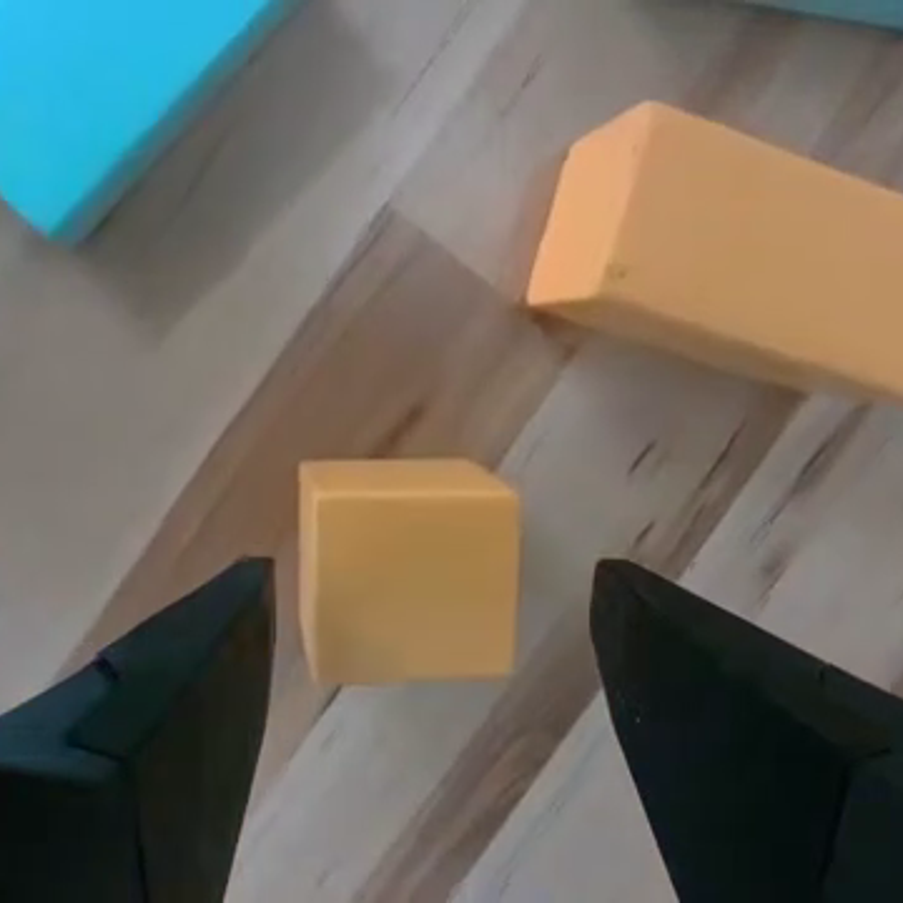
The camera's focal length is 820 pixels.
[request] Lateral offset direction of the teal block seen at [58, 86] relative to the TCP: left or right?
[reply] left
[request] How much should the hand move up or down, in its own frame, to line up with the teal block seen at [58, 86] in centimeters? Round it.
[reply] up by 7 centimetres
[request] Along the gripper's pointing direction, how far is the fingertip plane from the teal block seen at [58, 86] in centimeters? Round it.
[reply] approximately 3 centimetres
